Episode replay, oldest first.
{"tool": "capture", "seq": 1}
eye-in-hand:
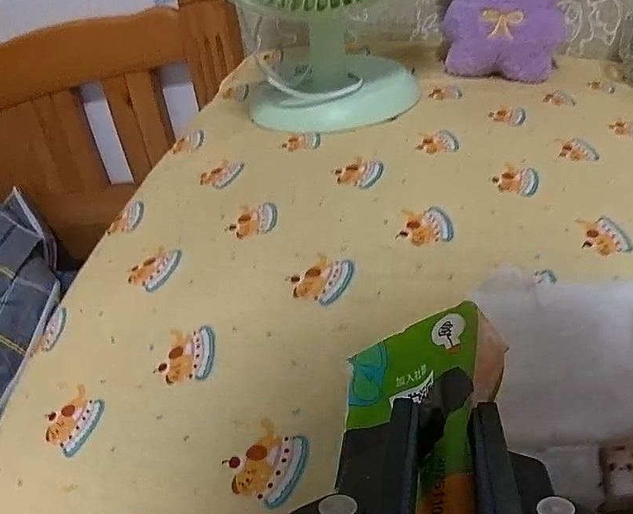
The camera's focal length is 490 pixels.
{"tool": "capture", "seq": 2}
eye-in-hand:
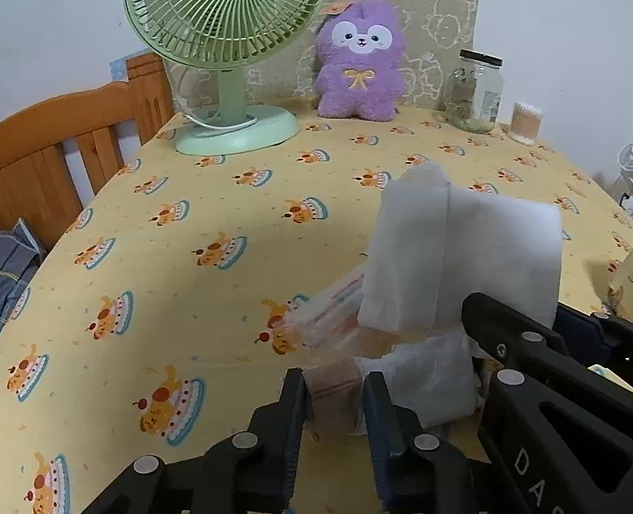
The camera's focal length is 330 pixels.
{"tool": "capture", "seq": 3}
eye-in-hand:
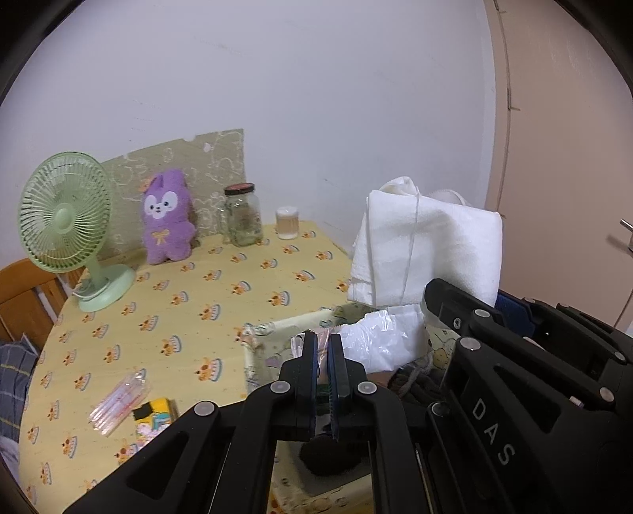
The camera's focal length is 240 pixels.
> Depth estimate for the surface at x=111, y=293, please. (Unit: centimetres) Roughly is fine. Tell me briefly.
Roughly 37 centimeters.
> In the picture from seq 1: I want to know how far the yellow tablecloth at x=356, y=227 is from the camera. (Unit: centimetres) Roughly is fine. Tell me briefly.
Estimated at 31 centimeters.
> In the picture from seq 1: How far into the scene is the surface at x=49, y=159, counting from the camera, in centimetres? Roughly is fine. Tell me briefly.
The camera is 77 centimeters from the surface at x=49, y=159.
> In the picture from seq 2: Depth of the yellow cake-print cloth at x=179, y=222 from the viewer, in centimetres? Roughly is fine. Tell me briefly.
Around 25 centimeters.
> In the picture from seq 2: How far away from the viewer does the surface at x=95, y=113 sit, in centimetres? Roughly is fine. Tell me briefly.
Around 49 centimeters.
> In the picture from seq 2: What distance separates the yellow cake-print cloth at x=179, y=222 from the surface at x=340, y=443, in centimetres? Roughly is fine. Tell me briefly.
They're about 21 centimeters apart.
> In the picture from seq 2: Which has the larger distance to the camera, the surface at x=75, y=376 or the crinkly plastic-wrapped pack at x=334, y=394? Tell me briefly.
Farther: the surface at x=75, y=376
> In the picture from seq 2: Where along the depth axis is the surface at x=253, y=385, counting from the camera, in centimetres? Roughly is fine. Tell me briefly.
Maybe 14 centimeters.
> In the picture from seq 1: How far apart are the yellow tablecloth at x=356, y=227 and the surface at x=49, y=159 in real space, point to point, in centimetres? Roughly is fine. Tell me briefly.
They're about 71 centimeters apart.
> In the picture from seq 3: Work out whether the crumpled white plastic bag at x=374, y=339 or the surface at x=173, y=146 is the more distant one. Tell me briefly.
The surface at x=173, y=146 lies farther out.
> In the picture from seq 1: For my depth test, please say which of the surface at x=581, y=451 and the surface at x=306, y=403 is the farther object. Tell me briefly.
The surface at x=306, y=403 is deeper.
